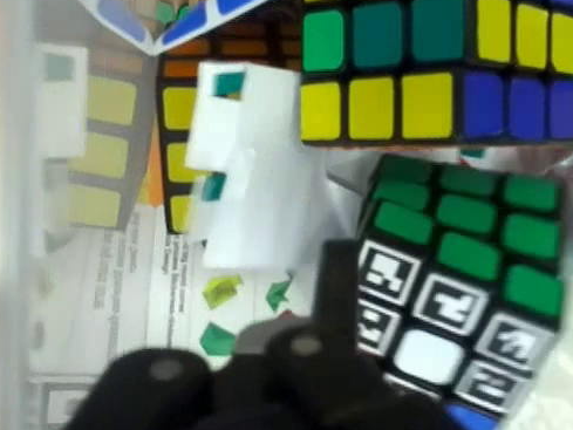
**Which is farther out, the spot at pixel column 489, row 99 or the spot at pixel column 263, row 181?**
the spot at pixel column 263, row 181

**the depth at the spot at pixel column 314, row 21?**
0.228 m

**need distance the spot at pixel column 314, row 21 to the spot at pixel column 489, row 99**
0.054 m

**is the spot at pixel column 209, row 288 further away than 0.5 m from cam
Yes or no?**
no

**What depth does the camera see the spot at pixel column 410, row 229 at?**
0.231 m

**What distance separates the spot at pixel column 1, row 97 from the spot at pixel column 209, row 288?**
0.192 m

